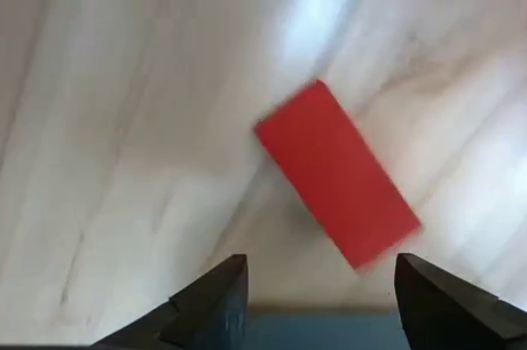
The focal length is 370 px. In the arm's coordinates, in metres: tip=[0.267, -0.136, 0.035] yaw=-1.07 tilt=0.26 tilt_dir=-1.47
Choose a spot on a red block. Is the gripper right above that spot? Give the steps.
Red block: at (308, 135)
Spot straight below the gripper: (284, 210)
Error right in the picture ~ 0.007 m
Error up in the picture ~ 0.032 m
Picture right, in the arm's axes = (cos(yaw), sin(yaw)) = (cos(-1.07), sin(-1.07)) = (0.480, -0.877)
Picture up, in the arm's axes = (-sin(yaw), cos(yaw)) = (0.877, 0.480)
Move = error right * picture right + error up * picture up = 0.007 * (0.480, -0.877) + 0.032 * (0.877, 0.480) = (0.031, 0.009) m
Target = tip + move = (0.267, -0.136) + (0.031, 0.009) = (0.298, -0.127) m
Distance to move = sqrt(0.031**2 + 0.009**2) = 0.032 m
Lined up (within 0.02 m)? 0.032 >= 0.02, so no
